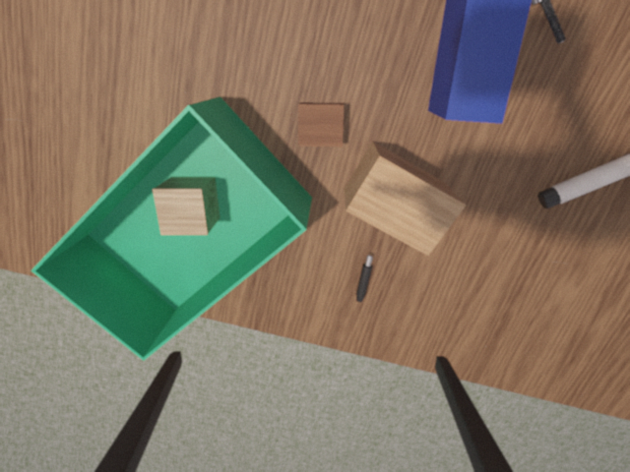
[request] How far is the bin at pixel <177, 270> from me, looking through this camera? Roughly is fine. Answer in a sentence.
[reply] The estimated depth of the bin at pixel <177, 270> from the camera is 36 cm.
[request] Give the 3D distance separating the block at pixel <401, 199> and the plug at pixel <364, 278>. Roughly is fine. Answer in a sentence.
[reply] A string stretched from the block at pixel <401, 199> to the plug at pixel <364, 278> would measure 10 cm.
[request] Check whether the distance from the camera to the bolt at pixel <551, 20> is below 50 cm. True or false?
[reply] True.
